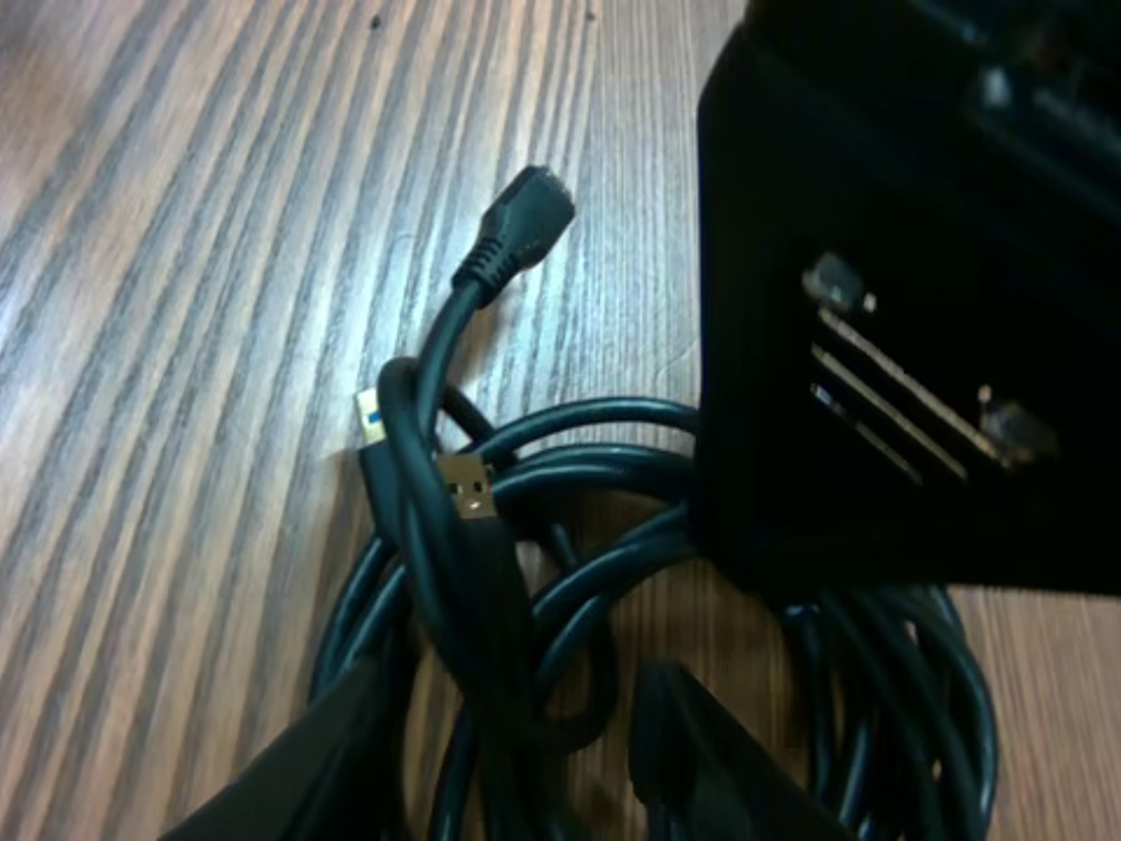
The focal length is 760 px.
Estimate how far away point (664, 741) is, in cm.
8.3
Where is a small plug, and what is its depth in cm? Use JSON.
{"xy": [533, 211], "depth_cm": 15.7}
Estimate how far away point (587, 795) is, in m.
0.147
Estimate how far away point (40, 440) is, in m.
0.139
